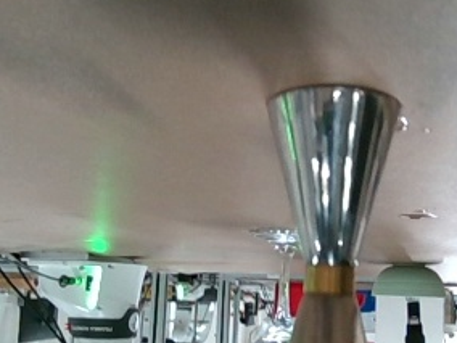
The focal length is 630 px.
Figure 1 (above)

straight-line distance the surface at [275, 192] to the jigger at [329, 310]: 19.6cm
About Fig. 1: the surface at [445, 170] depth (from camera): 27.3cm
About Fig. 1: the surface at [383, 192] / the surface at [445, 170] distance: 7.3cm
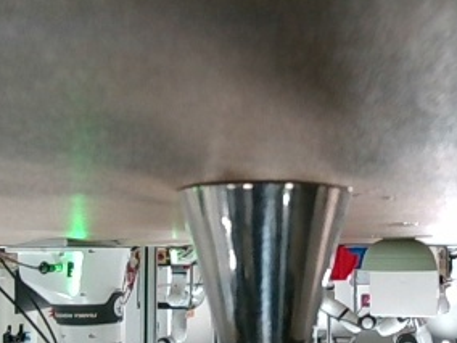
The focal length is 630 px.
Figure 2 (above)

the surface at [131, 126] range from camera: 9.1cm
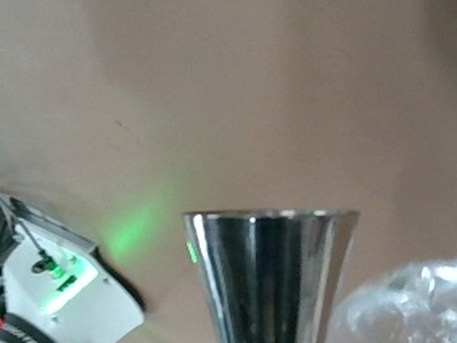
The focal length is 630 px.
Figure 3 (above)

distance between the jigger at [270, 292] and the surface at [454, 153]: 23.8cm
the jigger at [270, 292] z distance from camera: 12.7cm
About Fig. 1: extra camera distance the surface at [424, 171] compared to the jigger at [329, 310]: 10.8cm
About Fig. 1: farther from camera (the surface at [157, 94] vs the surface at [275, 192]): the surface at [275, 192]
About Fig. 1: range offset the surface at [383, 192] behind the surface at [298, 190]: 16.1cm
